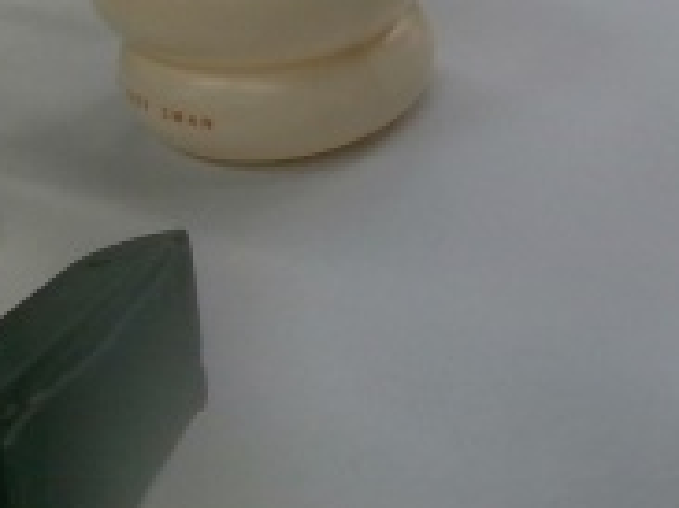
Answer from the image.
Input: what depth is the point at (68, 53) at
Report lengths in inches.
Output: Seen from the camera, the point at (68, 53) lies at a depth of 13.3 in.
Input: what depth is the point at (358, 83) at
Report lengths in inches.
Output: Seen from the camera, the point at (358, 83) lies at a depth of 9.5 in.
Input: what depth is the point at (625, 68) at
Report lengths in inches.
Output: Seen from the camera, the point at (625, 68) lies at a depth of 10.8 in.
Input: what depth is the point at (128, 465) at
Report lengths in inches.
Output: Seen from the camera, the point at (128, 465) lies at a depth of 3.1 in.
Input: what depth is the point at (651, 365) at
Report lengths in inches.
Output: Seen from the camera, the point at (651, 365) lies at a depth of 6.8 in.
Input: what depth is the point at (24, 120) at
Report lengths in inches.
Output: Seen from the camera, the point at (24, 120) lies at a depth of 11.8 in.
